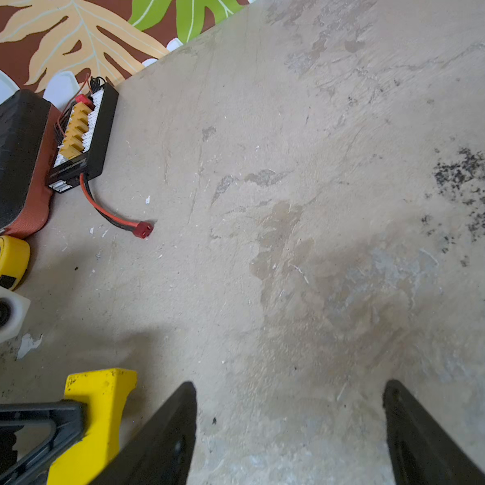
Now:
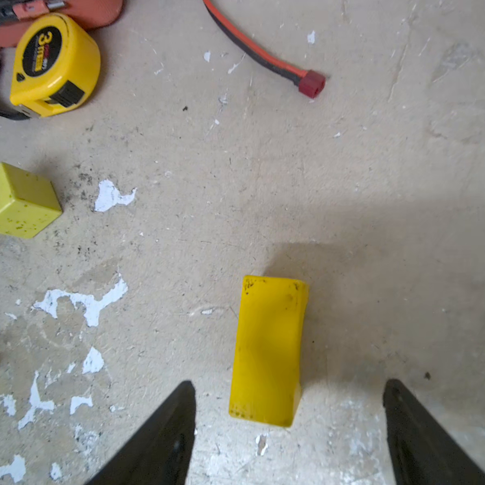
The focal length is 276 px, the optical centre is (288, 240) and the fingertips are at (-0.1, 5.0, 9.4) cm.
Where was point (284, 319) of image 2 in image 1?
[102, 402]
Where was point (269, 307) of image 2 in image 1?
[89, 395]
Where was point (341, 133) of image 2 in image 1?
[162, 254]
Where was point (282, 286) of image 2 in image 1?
[100, 375]
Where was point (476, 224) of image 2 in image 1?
[239, 290]
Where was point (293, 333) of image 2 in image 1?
[109, 412]
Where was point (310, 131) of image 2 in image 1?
[145, 259]
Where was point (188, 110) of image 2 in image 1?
[78, 269]
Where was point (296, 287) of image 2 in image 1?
[112, 373]
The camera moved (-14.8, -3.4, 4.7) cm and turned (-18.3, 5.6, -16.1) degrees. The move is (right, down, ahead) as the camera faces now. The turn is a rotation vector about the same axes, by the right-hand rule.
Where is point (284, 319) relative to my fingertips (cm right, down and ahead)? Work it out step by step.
Same point in image 1: (102, 402)
Lens distortion: small
Corrected for the turn = (102, 402) rotated by (18.3, -5.6, 16.1) degrees = (55, 250)
Parallax in x = 55 - 284 = -229 px
Pixels from centre = 55 - 288 = -233 px
Depth = (focal length * move right - pixels from centre * move ahead) / parallax = (276 * (-14.8) - (-233) * 4.7) / (-229) = (-4084.8 - (-1095.1)) / (-229) = -2989.7 / (-229) = 13.1 cm
Right of the camera ~ -0.2 cm
Down from the camera ~ 3.5 cm
Offset = (right, down, depth) - fingertips = (-0.2, 3.5, 13.1) - (-0.1, 5.0, 9.4) = (-0.1, -1.5, 3.7) cm
Between the fingers? no
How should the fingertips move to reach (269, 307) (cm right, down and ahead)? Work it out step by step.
Same point in image 1: (89, 395)
Lens distortion: small
Corrected for the turn = (89, 395) rotated by (18.3, -5.6, 16.1) degrees = (42, 241)
Parallax in x = 42 - 269 = -227 px
Pixels from centre = 42 - 288 = -246 px
Depth = (focal length * move right - pixels from centre * move ahead) / parallax = (276 * (-14.8) - (-246) * 4.7) / (-227) = (-4084.8 - (-1156.2)) / (-227) = -2928.6 / (-227) = 12.9 cm
Right of the camera ~ -0.9 cm
Down from the camera ~ 2.9 cm
Offset = (right, down, depth) - fingertips = (-0.9, 2.9, 12.9) - (-0.1, 5.0, 9.4) = (-0.8, -2.1, 3.5) cm
Between the fingers? no
